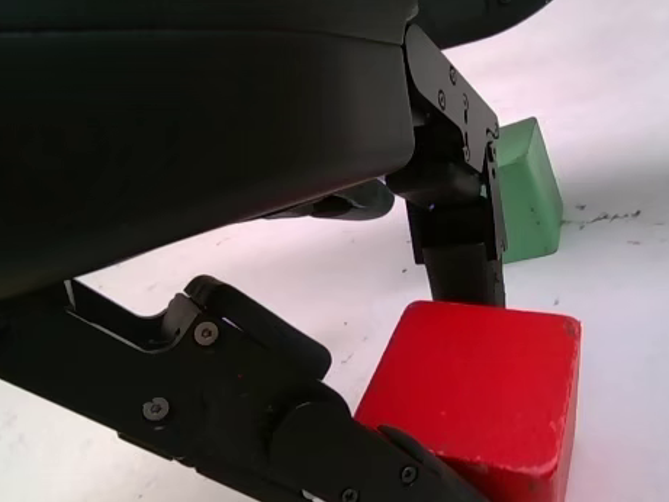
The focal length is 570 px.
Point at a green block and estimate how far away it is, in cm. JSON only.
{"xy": [531, 202], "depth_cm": 24.2}
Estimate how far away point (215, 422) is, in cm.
8.4
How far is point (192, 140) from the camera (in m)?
0.06
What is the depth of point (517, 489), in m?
0.12
